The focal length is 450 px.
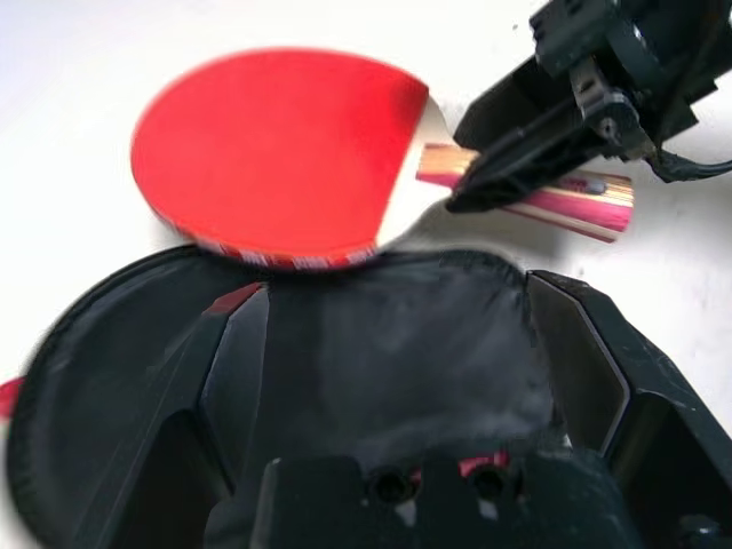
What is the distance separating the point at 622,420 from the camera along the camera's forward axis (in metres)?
0.08

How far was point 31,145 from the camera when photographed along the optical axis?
0.35 m

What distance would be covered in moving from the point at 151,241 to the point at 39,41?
296 millimetres

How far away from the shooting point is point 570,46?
0.17 m

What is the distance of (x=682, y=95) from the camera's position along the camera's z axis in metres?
0.17

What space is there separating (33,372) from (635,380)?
27.6 cm

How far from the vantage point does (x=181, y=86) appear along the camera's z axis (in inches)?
10.61

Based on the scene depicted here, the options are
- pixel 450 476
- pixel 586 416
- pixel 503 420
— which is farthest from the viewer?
pixel 503 420

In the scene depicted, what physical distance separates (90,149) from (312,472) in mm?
368

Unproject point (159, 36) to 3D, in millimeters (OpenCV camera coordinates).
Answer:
(-196, -229, 426)

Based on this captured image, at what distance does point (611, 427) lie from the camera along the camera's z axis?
78mm

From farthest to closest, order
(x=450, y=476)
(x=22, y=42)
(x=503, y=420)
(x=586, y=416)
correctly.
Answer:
1. (x=22, y=42)
2. (x=503, y=420)
3. (x=586, y=416)
4. (x=450, y=476)

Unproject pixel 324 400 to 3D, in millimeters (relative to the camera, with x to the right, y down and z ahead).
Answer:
(-21, 61, 221)

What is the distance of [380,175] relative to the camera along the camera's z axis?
242mm

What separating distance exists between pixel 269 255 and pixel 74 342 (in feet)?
0.42

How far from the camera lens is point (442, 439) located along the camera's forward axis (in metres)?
0.21

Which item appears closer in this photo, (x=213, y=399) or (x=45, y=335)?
(x=213, y=399)

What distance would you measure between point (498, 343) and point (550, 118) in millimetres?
112

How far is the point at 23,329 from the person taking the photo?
0.26 meters

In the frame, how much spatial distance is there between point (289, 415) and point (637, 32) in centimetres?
21.4

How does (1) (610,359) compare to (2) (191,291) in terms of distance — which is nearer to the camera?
(1) (610,359)

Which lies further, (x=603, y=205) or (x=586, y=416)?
(x=603, y=205)

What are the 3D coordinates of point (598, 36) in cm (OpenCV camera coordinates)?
(8.7, -9.1, 16.9)
